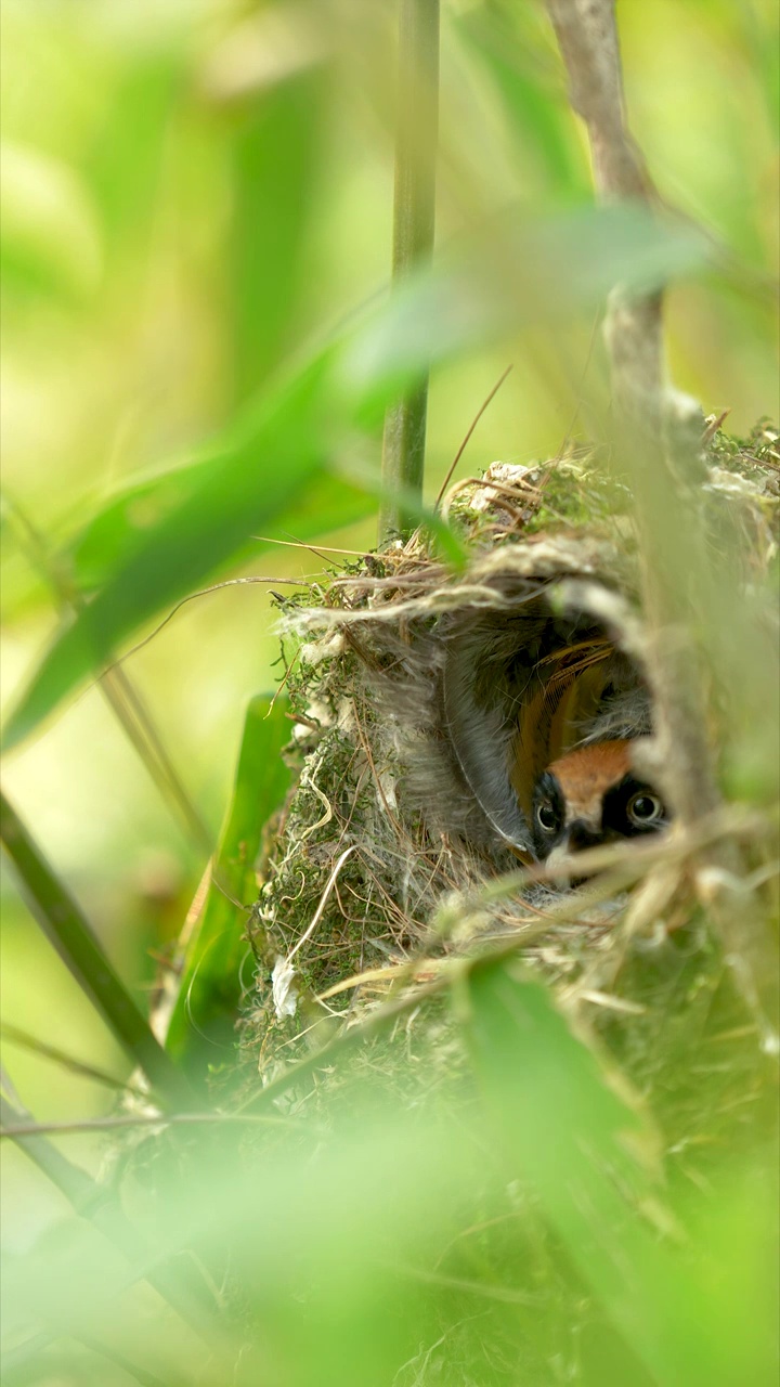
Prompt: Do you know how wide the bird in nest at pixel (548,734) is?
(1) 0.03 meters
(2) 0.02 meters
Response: 1

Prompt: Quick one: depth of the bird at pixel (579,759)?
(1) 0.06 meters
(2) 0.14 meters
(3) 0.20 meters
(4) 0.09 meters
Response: 3

